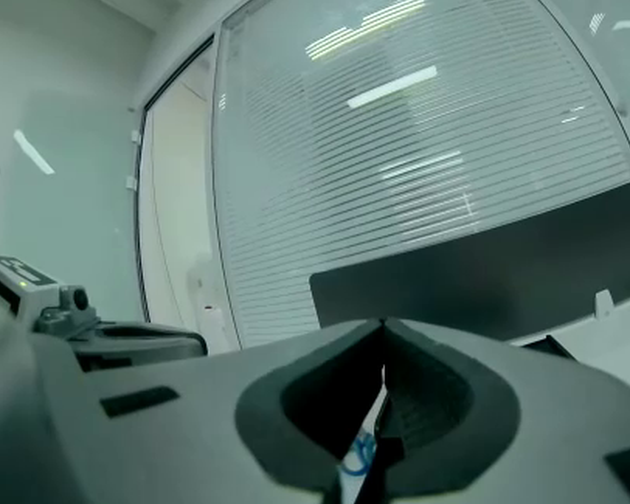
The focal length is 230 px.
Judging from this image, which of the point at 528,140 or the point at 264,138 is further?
the point at 264,138

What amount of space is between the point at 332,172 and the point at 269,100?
1.316 ft

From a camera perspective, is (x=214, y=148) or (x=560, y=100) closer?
(x=560, y=100)

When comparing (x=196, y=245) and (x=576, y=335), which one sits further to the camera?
(x=196, y=245)

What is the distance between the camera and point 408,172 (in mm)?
492

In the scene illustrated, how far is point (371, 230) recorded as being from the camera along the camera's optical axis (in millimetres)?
553

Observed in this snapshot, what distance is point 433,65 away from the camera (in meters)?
0.42

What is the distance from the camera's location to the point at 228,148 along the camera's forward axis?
833mm

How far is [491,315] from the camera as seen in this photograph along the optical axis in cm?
38.4

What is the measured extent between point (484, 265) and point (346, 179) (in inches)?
15.40

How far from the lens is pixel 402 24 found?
0.45 metres

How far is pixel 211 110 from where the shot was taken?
34.81 inches

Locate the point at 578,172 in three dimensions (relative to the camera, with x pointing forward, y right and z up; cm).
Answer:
(27.0, 54.2, 14.4)

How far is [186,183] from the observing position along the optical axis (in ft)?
6.25

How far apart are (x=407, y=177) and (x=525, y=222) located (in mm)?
282

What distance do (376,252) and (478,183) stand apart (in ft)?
0.95

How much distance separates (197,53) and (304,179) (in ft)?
4.05

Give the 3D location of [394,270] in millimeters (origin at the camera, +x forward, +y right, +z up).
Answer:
(487, 169, -44)

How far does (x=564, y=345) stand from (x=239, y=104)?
118.9 centimetres

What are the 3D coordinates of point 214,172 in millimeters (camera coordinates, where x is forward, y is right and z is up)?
(866, -391, 284)

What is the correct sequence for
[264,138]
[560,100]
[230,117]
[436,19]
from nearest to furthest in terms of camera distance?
[560,100] → [436,19] → [264,138] → [230,117]

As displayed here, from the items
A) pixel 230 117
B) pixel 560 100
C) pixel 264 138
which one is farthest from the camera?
pixel 230 117

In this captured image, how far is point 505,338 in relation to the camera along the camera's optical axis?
37.1 centimetres
